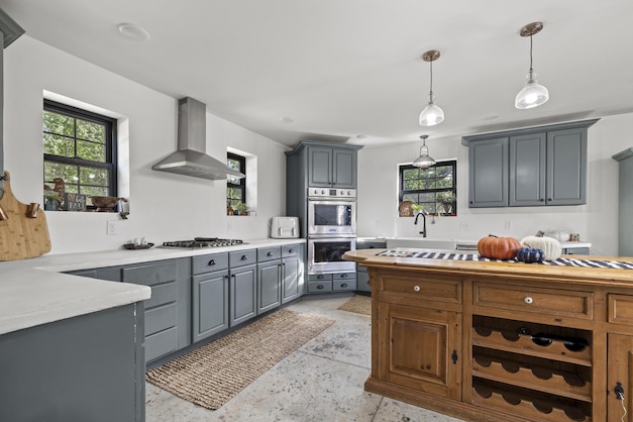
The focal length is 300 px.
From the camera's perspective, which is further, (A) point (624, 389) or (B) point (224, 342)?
(B) point (224, 342)

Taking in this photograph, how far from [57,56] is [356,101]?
255 cm

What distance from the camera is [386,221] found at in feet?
16.4

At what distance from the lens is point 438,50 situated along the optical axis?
87.2 inches

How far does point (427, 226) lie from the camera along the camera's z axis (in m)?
4.69

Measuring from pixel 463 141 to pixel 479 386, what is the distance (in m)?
3.40

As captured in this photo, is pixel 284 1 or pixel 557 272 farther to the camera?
pixel 284 1

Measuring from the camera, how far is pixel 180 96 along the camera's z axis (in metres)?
3.06

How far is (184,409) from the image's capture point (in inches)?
73.0

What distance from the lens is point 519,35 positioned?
203 cm

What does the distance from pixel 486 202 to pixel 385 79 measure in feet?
7.94

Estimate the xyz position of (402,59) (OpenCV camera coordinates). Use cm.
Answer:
(67, -118, 233)

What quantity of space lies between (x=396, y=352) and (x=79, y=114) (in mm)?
3082

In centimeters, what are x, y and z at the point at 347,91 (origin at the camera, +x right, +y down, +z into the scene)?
(31, -118, 295)

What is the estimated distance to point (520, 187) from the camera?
382 centimetres

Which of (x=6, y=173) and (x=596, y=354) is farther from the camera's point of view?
(x=6, y=173)

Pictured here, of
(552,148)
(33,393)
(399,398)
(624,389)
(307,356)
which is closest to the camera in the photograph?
(33,393)

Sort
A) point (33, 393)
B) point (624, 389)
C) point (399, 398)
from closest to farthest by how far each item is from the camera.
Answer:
point (33, 393) < point (624, 389) < point (399, 398)

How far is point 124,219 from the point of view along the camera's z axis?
263cm

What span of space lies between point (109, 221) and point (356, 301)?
3.15 m

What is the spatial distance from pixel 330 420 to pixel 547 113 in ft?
12.9

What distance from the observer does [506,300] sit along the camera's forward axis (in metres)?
1.64

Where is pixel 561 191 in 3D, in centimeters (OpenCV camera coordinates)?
(298, -24, 363)
